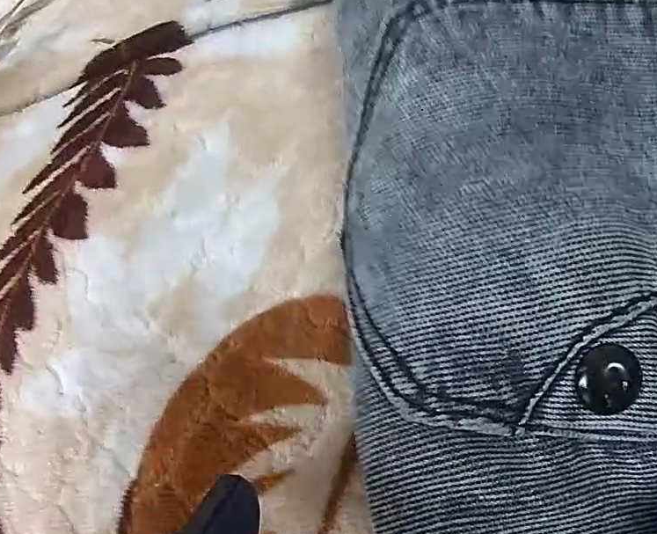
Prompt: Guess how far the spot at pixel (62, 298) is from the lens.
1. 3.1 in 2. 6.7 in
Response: 2. 6.7 in

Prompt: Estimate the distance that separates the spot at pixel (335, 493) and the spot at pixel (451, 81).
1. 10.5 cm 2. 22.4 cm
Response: 1. 10.5 cm

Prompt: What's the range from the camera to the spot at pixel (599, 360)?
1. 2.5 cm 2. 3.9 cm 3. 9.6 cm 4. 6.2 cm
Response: 3. 9.6 cm

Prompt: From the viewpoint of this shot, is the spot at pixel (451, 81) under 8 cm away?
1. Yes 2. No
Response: 2. No

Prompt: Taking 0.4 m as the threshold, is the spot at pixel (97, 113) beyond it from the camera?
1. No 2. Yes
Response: 1. No

